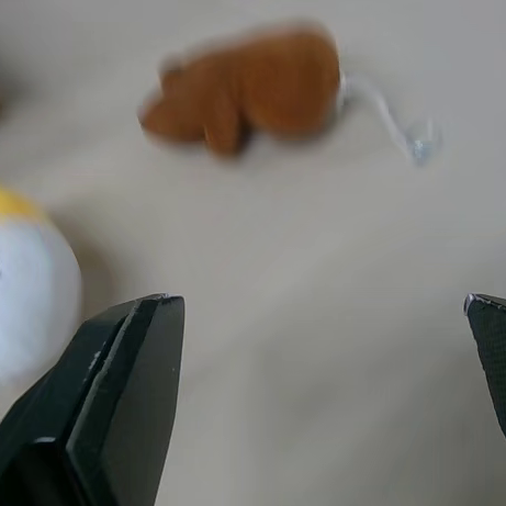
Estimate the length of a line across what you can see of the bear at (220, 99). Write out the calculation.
Real span ≈ 11.1 cm
Edge pixels: (139, 120), (338, 71)
Apparent span = √((338 - 139)² + (120 - 71)²) = 205 px
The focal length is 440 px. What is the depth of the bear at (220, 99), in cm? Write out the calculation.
Depth = focal length · real span / apparent span = 440 · 11.1 / 205 = 23.8 cm
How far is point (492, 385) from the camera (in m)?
0.092
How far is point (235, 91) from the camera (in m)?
0.223
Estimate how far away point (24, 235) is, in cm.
16.2
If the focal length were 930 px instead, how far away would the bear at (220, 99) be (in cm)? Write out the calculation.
Depth = focal length · real span / apparent span = 930 · 11.1 / 205 = 50.4 cm
